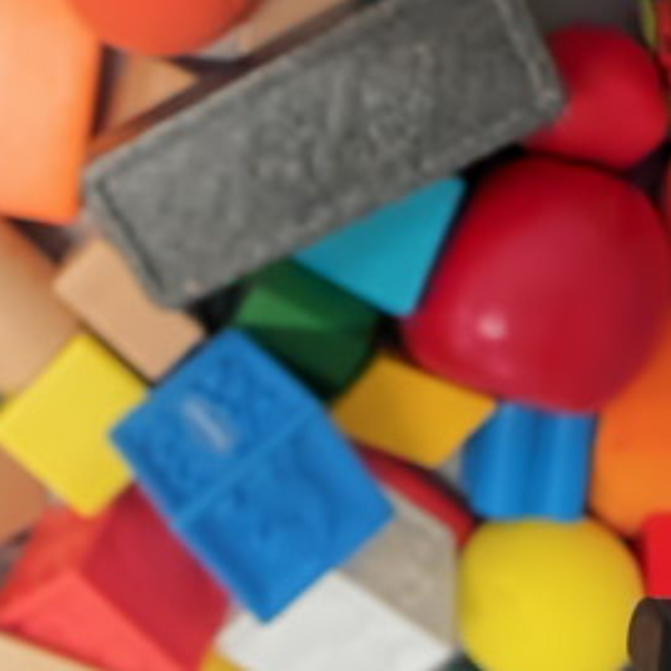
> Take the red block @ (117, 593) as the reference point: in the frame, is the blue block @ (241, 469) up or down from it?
up
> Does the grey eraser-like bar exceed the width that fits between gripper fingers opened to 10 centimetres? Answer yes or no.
no
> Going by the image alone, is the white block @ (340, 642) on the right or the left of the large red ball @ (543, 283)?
left
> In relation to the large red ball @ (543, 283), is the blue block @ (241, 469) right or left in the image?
left
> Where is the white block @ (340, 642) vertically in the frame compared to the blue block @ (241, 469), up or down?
down
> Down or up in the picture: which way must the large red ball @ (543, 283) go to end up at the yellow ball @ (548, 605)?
down
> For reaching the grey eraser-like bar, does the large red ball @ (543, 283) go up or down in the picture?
up
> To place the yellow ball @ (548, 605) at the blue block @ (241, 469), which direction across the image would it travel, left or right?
left
